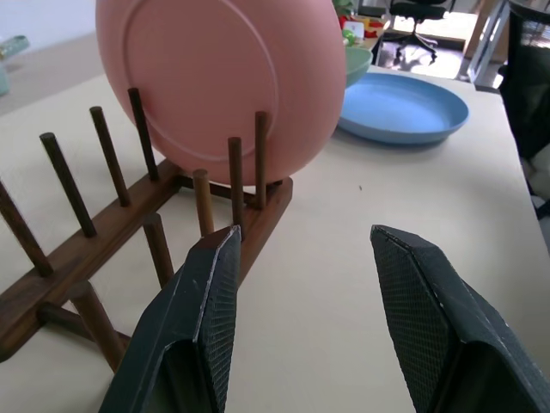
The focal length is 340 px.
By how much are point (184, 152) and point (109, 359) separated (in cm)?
17.2

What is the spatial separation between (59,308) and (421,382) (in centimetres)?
20.6

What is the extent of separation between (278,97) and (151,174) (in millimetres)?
137

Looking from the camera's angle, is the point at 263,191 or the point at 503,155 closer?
the point at 263,191

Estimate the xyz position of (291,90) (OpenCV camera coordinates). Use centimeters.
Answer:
(1.0, -7.2, 20.7)

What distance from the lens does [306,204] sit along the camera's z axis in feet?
0.985

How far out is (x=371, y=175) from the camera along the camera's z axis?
0.343 metres

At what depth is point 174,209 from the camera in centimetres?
28.9

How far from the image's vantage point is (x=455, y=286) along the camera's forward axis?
6.7cm

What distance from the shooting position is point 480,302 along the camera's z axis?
0.065m

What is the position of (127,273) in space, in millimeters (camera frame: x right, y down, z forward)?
(-103, 45, 235)

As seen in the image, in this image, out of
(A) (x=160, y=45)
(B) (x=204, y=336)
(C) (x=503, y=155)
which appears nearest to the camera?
(B) (x=204, y=336)

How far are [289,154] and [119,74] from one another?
13.9 centimetres

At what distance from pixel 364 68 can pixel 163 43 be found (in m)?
0.275

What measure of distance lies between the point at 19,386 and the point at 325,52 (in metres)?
0.246

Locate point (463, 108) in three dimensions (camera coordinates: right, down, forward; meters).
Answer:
(0.244, -0.129, 0.435)

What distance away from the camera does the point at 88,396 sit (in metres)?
0.172

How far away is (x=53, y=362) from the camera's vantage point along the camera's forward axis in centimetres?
18.5

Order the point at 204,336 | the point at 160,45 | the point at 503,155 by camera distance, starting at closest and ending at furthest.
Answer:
the point at 204,336, the point at 160,45, the point at 503,155

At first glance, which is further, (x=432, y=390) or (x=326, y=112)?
(x=326, y=112)

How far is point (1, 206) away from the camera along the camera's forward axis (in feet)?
0.573

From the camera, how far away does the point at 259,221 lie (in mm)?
256

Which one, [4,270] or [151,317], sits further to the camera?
[4,270]
